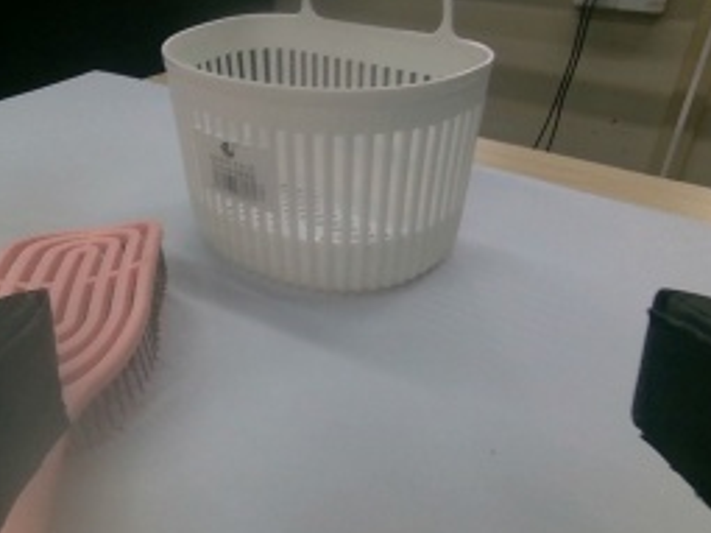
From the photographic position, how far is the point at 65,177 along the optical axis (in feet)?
1.282

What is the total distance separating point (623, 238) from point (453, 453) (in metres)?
0.185

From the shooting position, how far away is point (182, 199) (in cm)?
36.8

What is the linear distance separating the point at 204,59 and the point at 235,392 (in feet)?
0.639

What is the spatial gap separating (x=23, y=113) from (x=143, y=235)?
32.7 cm

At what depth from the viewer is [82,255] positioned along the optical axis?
256 mm

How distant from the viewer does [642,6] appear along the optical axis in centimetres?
125.9

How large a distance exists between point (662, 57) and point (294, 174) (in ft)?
4.234

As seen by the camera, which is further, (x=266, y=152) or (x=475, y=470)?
(x=266, y=152)

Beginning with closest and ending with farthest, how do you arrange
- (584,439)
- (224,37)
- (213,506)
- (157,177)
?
(213,506) < (584,439) < (224,37) < (157,177)

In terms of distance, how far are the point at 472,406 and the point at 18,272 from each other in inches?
7.47

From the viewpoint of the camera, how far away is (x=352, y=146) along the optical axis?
0.795ft

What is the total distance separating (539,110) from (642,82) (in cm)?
21.4

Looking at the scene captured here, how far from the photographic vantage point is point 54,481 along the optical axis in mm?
169

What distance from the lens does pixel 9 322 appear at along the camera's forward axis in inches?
2.64

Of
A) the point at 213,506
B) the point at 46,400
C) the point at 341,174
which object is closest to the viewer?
the point at 46,400

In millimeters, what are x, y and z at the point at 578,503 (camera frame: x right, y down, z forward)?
(70, 75, 199)

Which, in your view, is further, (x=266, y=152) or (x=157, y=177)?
(x=157, y=177)

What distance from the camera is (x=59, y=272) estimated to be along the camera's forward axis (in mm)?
241

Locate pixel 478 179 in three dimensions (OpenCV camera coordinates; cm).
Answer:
(7.7, -5.5, 39.9)

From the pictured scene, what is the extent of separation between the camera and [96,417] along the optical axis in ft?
0.684

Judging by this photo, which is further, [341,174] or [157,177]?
[157,177]

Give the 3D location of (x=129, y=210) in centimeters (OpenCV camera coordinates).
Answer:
(-13.6, -3.4, 35.3)
